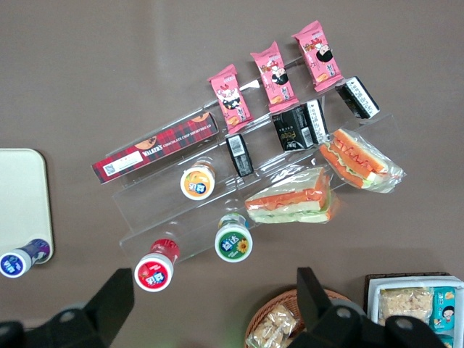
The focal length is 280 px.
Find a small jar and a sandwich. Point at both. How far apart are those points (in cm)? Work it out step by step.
Small jar: pixel (234, 241), depth ≈ 40.5 cm
Sandwich: pixel (301, 199), depth ≈ 39.3 cm
Gap across the image ≈ 11.3 cm
Depth gap = 40.5 - 39.3 = 1.2 cm
Total distance = √(gap across the image² + depth gap²) = √(11.3² + 1.2²) = 11.4 cm
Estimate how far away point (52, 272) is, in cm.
65.6
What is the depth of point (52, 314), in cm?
67.2
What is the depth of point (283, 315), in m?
0.626
